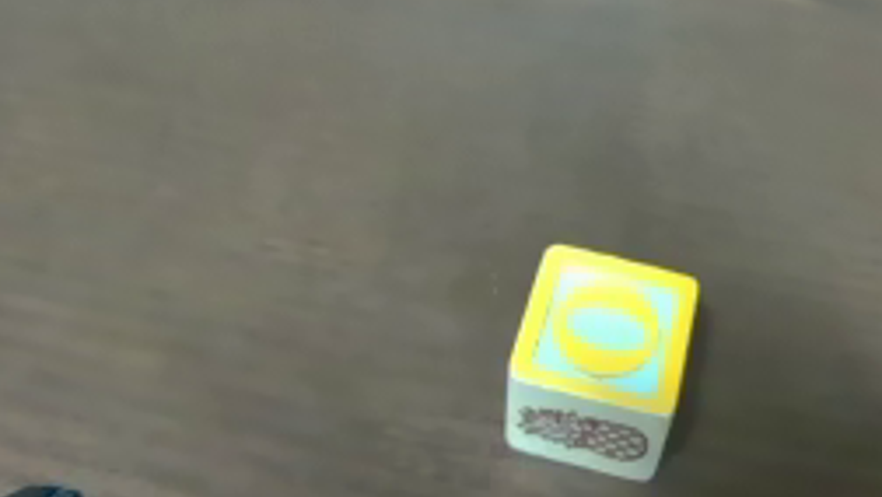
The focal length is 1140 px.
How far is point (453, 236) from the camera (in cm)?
25.0
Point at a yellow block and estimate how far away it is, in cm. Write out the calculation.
Pixel: (607, 327)
Opposite edges: (526, 309), (686, 349)
Size in the image = sqrt((686 - 526)**2 + (349 - 309)**2) = 165 px
Real size ~ 2.9 cm
Distance = focal length * real size / size in the image = 1140 * 2.9 / 165 = 20.0 cm
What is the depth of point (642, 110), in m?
0.278
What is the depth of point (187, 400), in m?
0.220
